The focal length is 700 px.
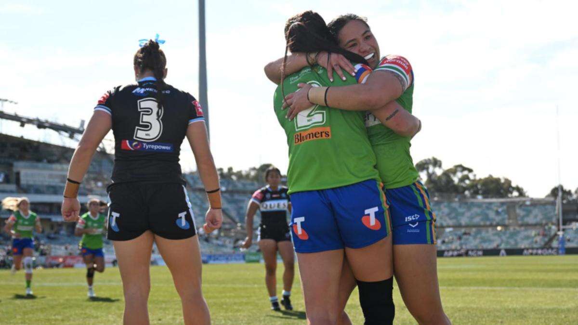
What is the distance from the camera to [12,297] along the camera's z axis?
1542 centimetres

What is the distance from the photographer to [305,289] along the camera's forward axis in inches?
152

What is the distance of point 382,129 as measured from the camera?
4082 mm

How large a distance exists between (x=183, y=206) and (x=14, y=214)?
13.8 m

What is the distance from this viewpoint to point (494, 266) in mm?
30578

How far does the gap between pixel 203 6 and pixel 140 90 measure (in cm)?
3686

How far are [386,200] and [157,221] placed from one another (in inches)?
70.3

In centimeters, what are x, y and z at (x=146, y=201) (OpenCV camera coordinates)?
(-99, 28, 491)

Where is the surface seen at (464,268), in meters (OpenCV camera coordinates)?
(7.10, 4.32, 28.59)

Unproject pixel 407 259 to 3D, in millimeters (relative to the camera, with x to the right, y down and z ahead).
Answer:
(679, 556, 4031)

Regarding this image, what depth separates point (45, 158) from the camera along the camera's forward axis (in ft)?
260

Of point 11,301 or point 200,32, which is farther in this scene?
point 200,32

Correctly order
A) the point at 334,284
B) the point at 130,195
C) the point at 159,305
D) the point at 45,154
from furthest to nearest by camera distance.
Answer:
the point at 45,154 > the point at 159,305 > the point at 130,195 > the point at 334,284

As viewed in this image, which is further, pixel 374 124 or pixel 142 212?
pixel 142 212

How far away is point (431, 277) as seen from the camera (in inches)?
161

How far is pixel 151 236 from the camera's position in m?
5.04

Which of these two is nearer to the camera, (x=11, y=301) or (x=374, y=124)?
(x=374, y=124)

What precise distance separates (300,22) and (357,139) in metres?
0.77

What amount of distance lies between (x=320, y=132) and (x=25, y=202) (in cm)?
1527

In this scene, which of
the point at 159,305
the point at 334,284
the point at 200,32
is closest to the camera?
the point at 334,284

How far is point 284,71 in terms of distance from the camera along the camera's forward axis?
4.13 metres

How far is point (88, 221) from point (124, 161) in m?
11.5

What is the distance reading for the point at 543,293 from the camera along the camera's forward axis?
521 inches
